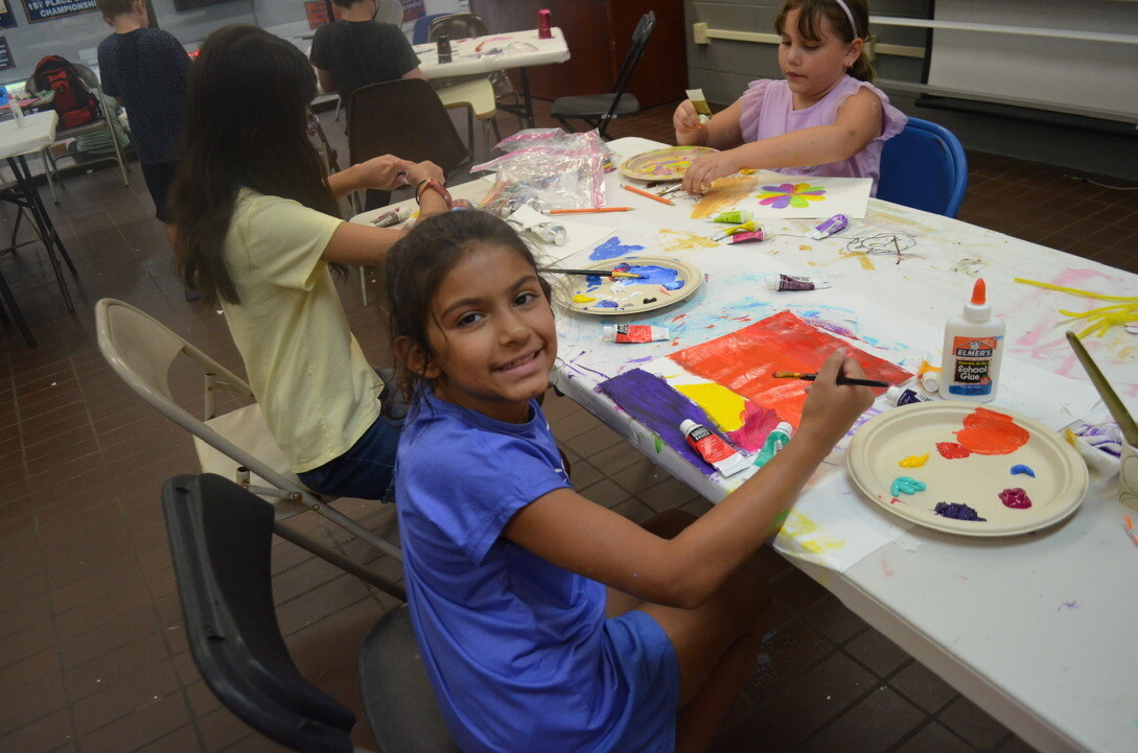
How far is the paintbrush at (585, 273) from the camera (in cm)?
171.1
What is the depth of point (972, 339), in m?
1.149
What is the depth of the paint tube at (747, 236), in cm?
182.2
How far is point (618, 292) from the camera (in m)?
1.660
